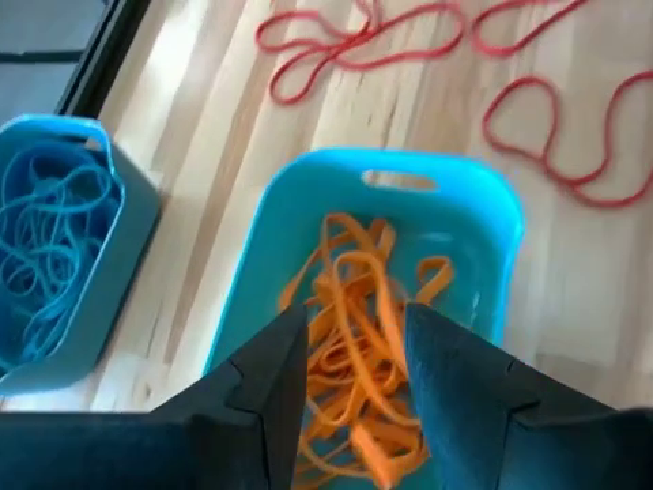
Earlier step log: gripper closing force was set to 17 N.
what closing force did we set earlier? 17 N
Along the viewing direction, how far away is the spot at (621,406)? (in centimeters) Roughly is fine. 17cm
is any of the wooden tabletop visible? yes, it is
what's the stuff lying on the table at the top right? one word bands
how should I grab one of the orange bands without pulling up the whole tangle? Pinch a loose loop near the top of the pile and lift slowly so the others can slip free.
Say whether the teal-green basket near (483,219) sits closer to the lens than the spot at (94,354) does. Yes
